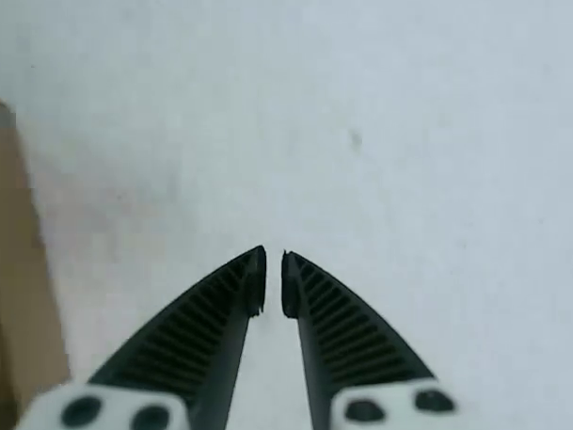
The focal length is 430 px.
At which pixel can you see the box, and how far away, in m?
(9, 276), 0.179 m

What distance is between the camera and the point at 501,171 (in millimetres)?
222

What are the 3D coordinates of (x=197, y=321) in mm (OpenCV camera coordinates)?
(-21, 25, 102)

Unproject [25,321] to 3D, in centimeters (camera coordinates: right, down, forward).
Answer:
(-11.2, 4.6, 18.3)

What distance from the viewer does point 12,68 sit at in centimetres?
20.6

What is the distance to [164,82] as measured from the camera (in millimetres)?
210

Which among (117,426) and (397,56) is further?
(397,56)

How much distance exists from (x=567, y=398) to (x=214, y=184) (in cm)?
21.7

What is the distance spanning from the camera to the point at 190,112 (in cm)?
21.1

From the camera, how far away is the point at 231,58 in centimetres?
21.1

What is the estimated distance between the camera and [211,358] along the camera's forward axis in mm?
92

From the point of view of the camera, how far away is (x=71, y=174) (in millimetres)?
209

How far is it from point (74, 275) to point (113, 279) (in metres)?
0.019

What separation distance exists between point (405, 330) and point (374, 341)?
0.137m

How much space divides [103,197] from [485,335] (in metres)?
0.207

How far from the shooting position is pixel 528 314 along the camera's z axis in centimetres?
22.5

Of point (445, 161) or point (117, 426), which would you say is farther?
point (445, 161)
